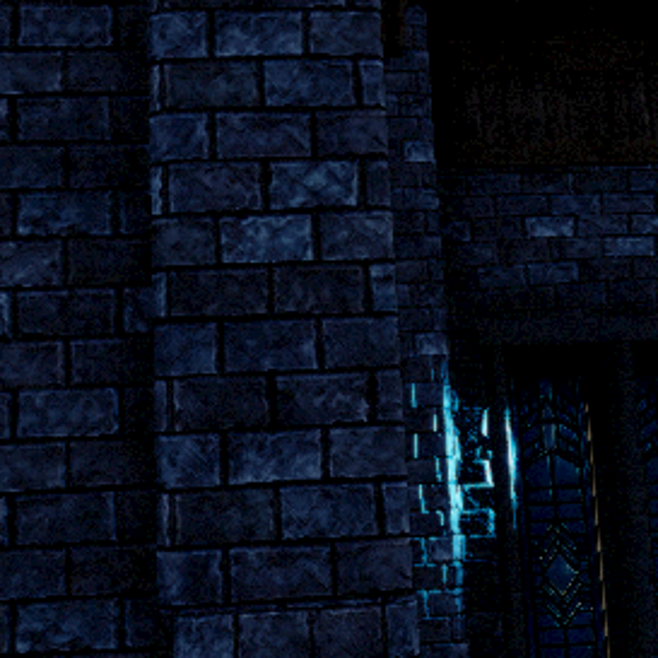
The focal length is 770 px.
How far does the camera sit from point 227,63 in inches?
111

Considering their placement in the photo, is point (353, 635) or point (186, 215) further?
point (186, 215)

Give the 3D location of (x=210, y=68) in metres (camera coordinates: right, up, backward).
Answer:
(-0.41, 0.89, -2.80)

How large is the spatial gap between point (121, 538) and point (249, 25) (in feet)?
6.15

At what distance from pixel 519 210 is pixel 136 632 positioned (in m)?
4.68

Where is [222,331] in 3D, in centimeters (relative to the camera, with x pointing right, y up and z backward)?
(-35, -2, -260)

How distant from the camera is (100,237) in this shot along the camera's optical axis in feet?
9.70

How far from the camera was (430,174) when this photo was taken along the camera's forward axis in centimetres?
599

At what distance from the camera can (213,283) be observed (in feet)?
8.65

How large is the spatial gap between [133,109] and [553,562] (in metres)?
4.72

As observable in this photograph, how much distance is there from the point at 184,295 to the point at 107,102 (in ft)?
3.10

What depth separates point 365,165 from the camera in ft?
9.02

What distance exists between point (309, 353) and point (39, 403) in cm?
102

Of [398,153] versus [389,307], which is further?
[398,153]

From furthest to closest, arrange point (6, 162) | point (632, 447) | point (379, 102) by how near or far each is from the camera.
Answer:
point (632, 447) > point (6, 162) > point (379, 102)

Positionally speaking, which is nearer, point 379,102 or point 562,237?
point 379,102

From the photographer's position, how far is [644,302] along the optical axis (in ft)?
20.1

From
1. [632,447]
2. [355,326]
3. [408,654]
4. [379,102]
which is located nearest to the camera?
[408,654]

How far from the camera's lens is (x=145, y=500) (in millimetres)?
2750

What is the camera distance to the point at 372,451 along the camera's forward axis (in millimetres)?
2533

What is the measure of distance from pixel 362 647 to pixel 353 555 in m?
0.29

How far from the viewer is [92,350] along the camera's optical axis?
2.86 metres

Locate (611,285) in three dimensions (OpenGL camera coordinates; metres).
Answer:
(2.26, 0.33, -6.16)
